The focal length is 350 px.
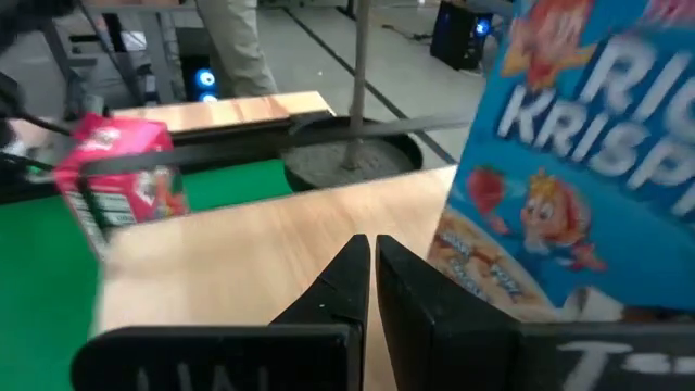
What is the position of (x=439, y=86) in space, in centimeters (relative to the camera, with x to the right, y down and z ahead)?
(74.7, -86.3, 281.8)

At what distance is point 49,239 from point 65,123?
17.7 centimetres

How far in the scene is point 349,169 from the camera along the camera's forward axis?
0.307 meters

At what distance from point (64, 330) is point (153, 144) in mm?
157

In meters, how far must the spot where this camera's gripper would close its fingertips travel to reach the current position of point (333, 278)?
0.036

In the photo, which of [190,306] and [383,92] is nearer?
[190,306]

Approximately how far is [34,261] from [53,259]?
0.58 inches

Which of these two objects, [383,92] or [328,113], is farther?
[383,92]

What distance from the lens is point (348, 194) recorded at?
17.9cm

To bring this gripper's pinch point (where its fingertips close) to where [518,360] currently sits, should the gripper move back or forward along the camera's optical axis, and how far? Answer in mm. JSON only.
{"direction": "back", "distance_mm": 74}

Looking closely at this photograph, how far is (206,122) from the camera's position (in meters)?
0.510

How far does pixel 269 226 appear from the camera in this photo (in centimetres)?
15.9

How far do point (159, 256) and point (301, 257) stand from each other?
57 mm

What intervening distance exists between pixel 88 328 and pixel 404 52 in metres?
3.570

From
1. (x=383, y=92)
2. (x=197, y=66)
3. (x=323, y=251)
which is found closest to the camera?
(x=323, y=251)

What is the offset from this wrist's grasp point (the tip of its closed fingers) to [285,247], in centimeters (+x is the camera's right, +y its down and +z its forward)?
(-3.6, 0.4, 4.2)

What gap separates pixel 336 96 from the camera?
8.319 feet

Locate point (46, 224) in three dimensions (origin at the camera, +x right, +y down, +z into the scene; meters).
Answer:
(-0.294, 0.029, 0.343)

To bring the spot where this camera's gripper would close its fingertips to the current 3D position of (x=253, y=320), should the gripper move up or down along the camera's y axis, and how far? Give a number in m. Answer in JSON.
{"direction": "down", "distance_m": 0.026}

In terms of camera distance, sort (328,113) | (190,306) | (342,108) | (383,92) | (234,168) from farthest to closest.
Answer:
(383,92)
(342,108)
(328,113)
(234,168)
(190,306)

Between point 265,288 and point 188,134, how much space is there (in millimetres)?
384

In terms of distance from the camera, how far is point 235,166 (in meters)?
0.436

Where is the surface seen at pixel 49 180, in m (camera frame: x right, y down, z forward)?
(-0.308, -0.014, 0.363)

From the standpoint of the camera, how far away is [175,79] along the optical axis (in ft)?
5.035

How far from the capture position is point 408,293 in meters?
0.071

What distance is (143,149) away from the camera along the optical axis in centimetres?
24.5

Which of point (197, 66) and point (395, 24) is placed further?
point (395, 24)
